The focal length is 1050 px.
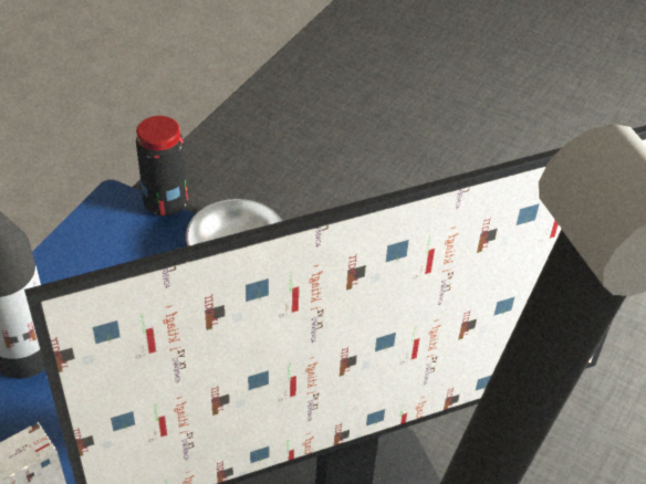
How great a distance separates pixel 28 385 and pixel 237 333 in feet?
1.653

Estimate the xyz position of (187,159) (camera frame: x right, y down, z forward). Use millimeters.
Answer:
(-195, -119, 1507)

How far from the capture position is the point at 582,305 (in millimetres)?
565

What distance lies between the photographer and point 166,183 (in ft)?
4.515

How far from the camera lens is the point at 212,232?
1.397m

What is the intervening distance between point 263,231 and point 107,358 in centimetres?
15.5

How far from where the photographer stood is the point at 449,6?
1792mm

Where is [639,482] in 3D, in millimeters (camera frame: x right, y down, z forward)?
(351, 266, 1173)

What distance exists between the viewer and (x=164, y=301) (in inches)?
29.97

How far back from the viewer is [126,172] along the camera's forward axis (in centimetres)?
253.5

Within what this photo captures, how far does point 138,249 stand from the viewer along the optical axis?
1.383 metres

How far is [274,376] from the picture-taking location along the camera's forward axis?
884 mm

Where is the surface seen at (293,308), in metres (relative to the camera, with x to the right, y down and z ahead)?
(-0.023, 0.053, 0.828)

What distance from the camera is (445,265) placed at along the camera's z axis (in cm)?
86.6
